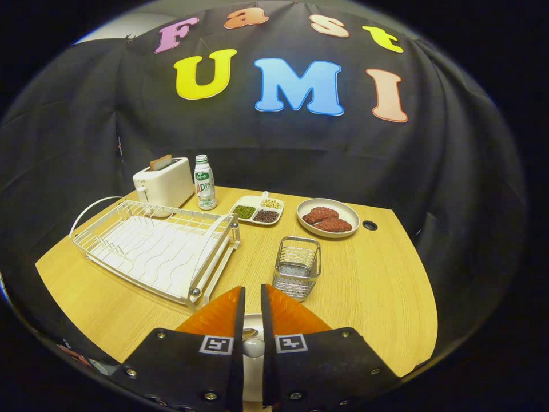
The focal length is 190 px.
(1) Figure out whether the white toaster located at [163, 183] or the wooden table located at [370, 286] is nearer the camera.
Solution: The wooden table is the nearer one.
(2) Which one's further back, the spot at pixel [298, 199] or the drink bottle located at [205, 183]?
Solution: Probably the spot at pixel [298, 199].
(3) what depth is the spot at pixel [377, 228] at
Solution: Roughly 0.563 metres.
(4) The white toaster located at [163, 183] to the wooden table located at [370, 286], how far?
Solution: About 0.638 metres apart.
(5) How far from the spot at pixel [298, 199] is the drink bottle located at [205, 183]?
Solution: Best guess: 0.358 metres.
